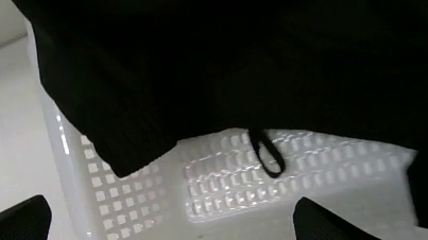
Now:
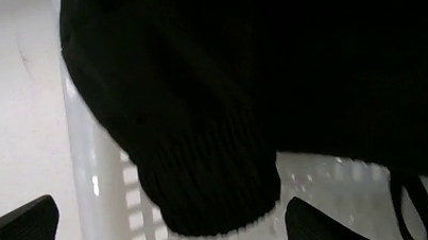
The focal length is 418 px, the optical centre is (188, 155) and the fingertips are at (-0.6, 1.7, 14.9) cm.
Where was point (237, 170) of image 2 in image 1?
[149, 125]
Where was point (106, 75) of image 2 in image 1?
[74, 84]
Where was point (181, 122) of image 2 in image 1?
[115, 102]
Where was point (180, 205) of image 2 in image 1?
[119, 151]
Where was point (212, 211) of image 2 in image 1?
[138, 152]
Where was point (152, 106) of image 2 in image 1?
[99, 95]
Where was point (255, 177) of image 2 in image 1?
[158, 130]
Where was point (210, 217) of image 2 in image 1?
[137, 155]
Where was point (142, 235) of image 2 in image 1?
[102, 191]
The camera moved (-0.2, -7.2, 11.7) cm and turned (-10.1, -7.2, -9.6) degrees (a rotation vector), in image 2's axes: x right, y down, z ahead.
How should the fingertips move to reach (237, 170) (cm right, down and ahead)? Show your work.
Same point in image 1: (149, 125)
Lens distortion: small
Without the rotation = (149, 125) rotated by (10.1, 7.2, 9.6) degrees = (213, 48)
Parallax in y = 48 - 170 = -122 px
Pixels from centre = 48 - 155 = -107 px
Depth = (focal length * move down - pixels from centre * move ahead) / parallax = (418 * (-7.2) - (-107) * 11.7) / (-122) = (-3009.6 - (-1251.9)) / (-122) = -1757.7 / (-122) = 14.4 cm
Right of the camera = (x - centre x) * depth / focal length = (237 - 188) * 14.4 / 418 = 1.7 cm
Down from the camera = (y - centre y) * depth / focal length = (170 - 155) * 14.4 / 418 = 0.5 cm
Offset = (right, down, depth) - fingertips = (1.7, 0.5, 14.4) - (-0.6, 1.7, 14.9) = (2.3, -1.2, -0.5) cm
Would the fingertips close on that exact spot? maybe
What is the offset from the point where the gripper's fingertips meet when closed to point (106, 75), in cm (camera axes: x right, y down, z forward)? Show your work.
Same point in image 1: (74, 84)
Lens distortion: small
Without the rotation = (74, 84) rotated by (10.1, 7.2, 9.6) degrees = (144, -6)
Parallax in y = -6 - 75 = -81 px
Pixels from centre = -6 - 155 = -161 px
Depth = (focal length * move down - pixels from centre * move ahead) / parallax = (418 * (-7.2) - (-161) * 11.7) / (-81) = (-3009.6 - (-1883.7)) / (-81) = -1125.9 / (-81) = 13.9 cm
Right of the camera = (x - centre x) * depth / focal length = (106 - 188) * 13.9 / 418 = -2.7 cm
Down from the camera = (y - centre y) * depth / focal length = (75 - 155) * 13.9 / 418 = -2.7 cm
Offset = (right, down, depth) - fingertips = (-2.7, -2.7, 13.9) - (-0.6, 1.7, 14.9) = (-2.1, -4.4, -1.0) cm
Would the fingertips close on that exact spot? no
